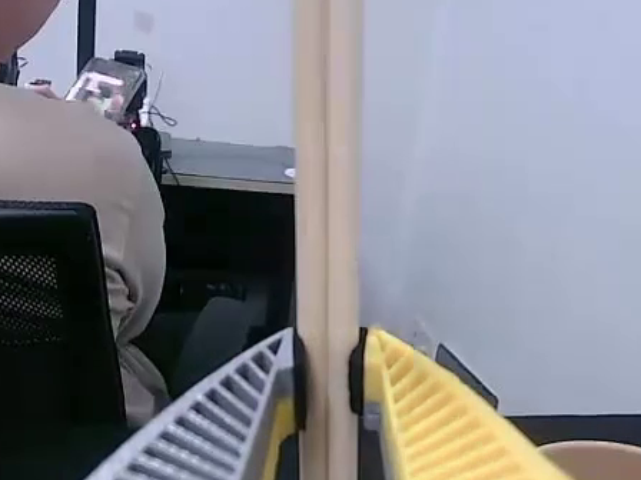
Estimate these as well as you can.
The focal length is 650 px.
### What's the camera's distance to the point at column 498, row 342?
~46.8 inches.

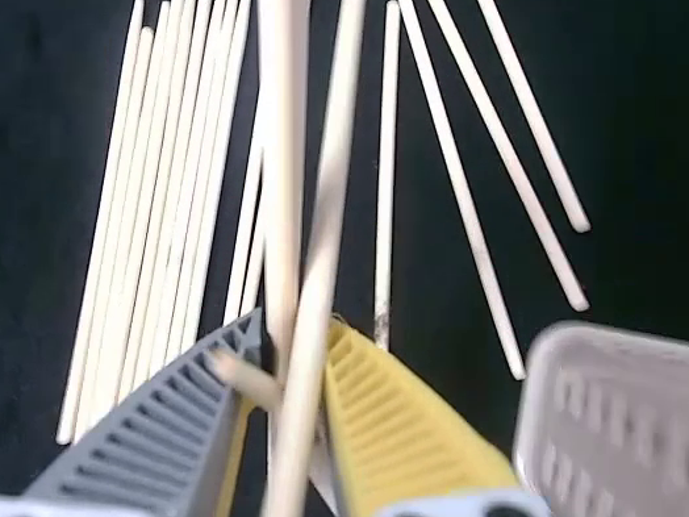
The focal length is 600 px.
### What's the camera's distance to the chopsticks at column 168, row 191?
~9.7 inches.

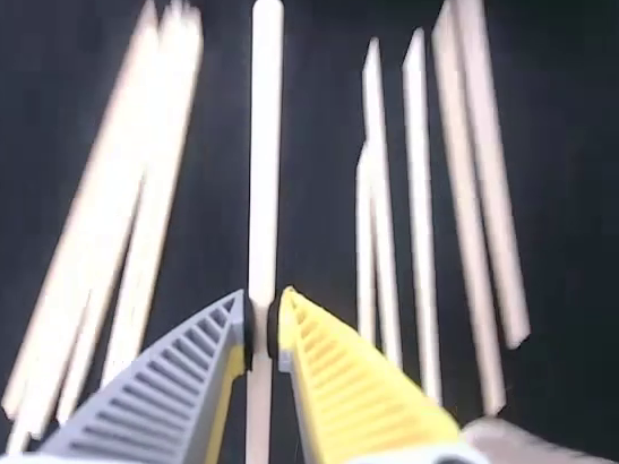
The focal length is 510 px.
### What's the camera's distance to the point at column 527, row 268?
~10.3 inches.

